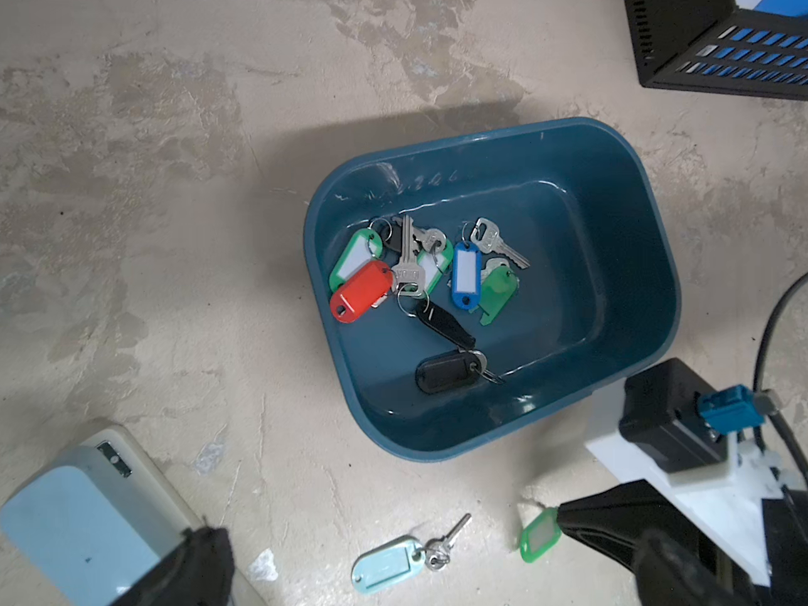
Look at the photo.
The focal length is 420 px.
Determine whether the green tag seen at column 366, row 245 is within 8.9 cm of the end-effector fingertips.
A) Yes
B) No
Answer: B
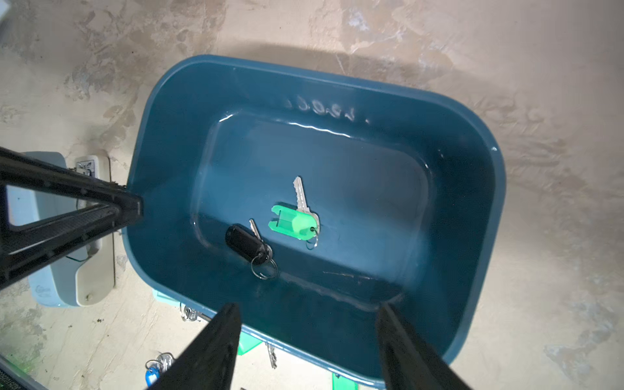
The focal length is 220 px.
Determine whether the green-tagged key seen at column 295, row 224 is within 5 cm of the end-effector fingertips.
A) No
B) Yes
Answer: A
